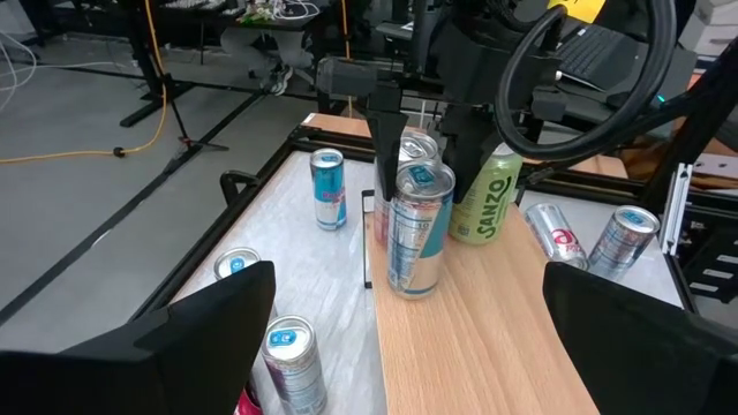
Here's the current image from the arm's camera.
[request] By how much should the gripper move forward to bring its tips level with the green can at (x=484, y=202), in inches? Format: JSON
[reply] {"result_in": 10.3}
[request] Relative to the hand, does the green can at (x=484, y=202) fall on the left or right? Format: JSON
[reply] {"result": "right"}
